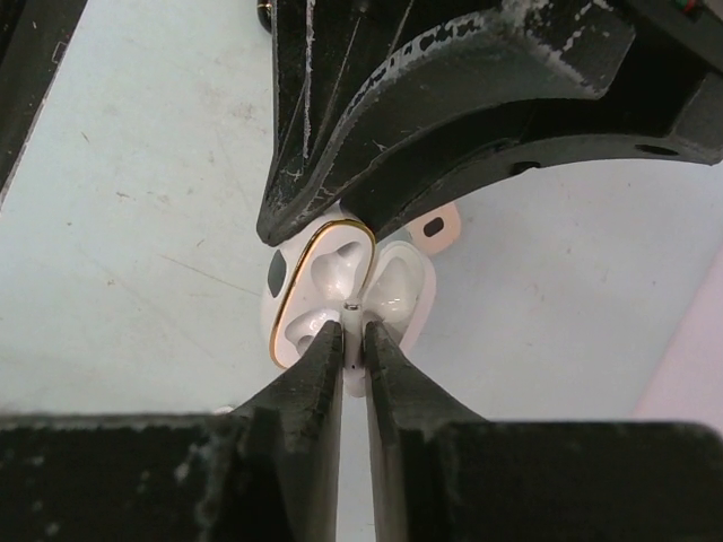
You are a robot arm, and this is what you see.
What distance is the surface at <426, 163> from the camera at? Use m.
0.129

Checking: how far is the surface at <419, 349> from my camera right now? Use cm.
44.9

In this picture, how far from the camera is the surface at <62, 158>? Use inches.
11.3

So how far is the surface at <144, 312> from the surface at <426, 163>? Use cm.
26.9

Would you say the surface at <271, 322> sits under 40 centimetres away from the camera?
yep

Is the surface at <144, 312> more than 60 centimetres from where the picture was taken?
nope

